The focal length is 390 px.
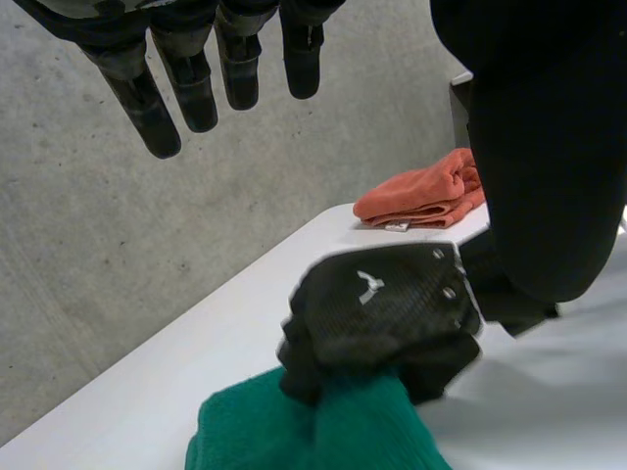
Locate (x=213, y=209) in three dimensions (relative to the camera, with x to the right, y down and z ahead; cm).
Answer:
(-20.6, -5.9, 78.2)

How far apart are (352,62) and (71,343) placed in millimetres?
1012

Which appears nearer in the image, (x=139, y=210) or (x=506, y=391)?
(x=506, y=391)

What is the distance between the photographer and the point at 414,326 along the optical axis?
0.212 meters

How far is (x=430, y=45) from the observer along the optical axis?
1.529 m

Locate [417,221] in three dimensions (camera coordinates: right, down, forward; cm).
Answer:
(17.4, -2.8, 64.7)

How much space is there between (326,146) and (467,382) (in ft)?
2.686

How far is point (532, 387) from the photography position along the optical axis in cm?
29.3

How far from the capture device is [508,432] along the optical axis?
267mm

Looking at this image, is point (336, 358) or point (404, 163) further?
point (404, 163)

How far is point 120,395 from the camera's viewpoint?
1.716 ft

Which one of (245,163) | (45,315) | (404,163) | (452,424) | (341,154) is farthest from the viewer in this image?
(404,163)

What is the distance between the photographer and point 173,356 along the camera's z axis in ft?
1.855

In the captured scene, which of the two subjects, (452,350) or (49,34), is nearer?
(452,350)

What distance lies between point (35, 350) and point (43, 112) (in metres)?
0.356

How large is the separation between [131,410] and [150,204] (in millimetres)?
356

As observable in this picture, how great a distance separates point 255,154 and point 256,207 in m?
0.120

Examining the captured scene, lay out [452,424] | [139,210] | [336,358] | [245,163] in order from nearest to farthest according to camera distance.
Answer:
[336,358], [452,424], [139,210], [245,163]

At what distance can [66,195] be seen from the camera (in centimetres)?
59.4

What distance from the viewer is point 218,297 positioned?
28.51 inches

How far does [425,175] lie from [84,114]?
564mm

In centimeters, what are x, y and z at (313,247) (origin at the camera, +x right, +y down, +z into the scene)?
(-0.3, 1.8, 78.2)

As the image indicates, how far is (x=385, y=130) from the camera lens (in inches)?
49.55
